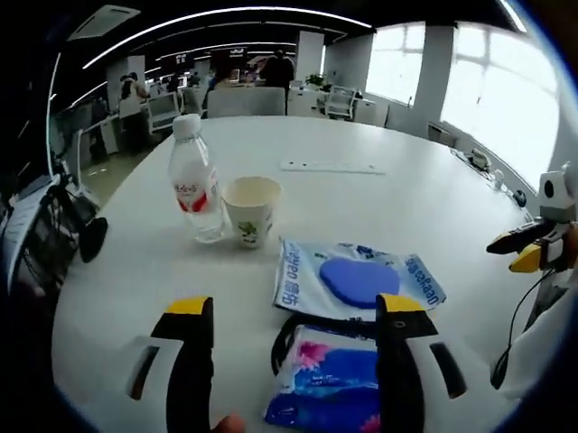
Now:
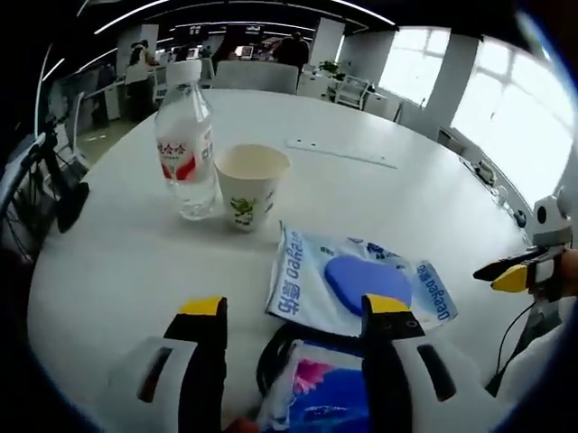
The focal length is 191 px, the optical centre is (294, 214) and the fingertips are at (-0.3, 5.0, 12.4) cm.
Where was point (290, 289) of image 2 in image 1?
[291, 287]
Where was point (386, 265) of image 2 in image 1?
[376, 263]
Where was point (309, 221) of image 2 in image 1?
[306, 233]
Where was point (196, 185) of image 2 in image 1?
[208, 214]
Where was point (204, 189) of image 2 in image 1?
[215, 218]
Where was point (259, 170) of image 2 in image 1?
[258, 198]
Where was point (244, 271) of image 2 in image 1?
[254, 279]
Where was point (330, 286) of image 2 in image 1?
[324, 283]
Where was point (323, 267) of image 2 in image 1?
[318, 269]
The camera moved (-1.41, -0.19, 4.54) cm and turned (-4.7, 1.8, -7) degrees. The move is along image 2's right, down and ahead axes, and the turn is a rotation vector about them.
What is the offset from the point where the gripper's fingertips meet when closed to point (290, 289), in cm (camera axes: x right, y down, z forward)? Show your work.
Same point in image 1: (291, 287)
Lens distortion: small
Corrected for the turn = (291, 287) rotated by (4.7, -1.8, 7) degrees = (277, 268)
Disparity in y = 268 - 289 = -21 px
Pixels from centre = 268 - 214 = 54 px
Depth = (focal length · move down - pixels from centre · move ahead) / disparity = (191 · (-0.19) - 54 · 4.54) / (-21) = (-36.29 - 245.16) / (-21) = -281.45 / (-21) = 13.4 cm
Right of the camera ≈ -0.3 cm
Down from the camera ≈ 5.5 cm
From the fingertips = (right, down, depth) - fingertips = (-0.3, 5.5, 13.4) - (-0.3, 5.0, 12.4) = (0.0, 0.5, 1.0) cm
Between the fingers? maybe
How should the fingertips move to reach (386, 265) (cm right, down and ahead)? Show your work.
Same point in image 1: (376, 263)
Lens distortion: too large to triangulate
Estimated depth ≈ 20.4 cm
Right of the camera ≈ 11.0 cm
Down from the camera ≈ 6.1 cm
From the fingertips = (right, down, depth) - fingertips = (11.0, 6.1, 20.4) - (-0.3, 5.0, 12.4) = (11.3, 1.1, 8.0) cm
Between the fingers? no
